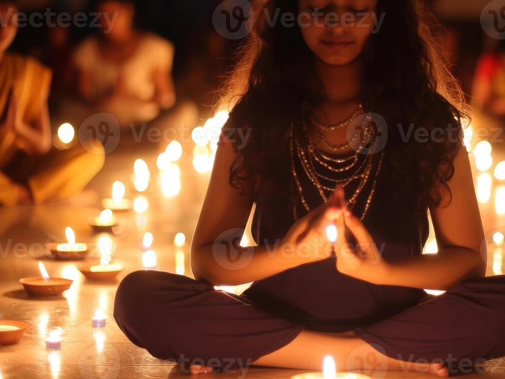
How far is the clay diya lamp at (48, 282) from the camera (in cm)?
344.7
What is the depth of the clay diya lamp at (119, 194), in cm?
532.4
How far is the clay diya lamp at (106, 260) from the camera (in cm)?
370.5
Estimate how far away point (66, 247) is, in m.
4.113
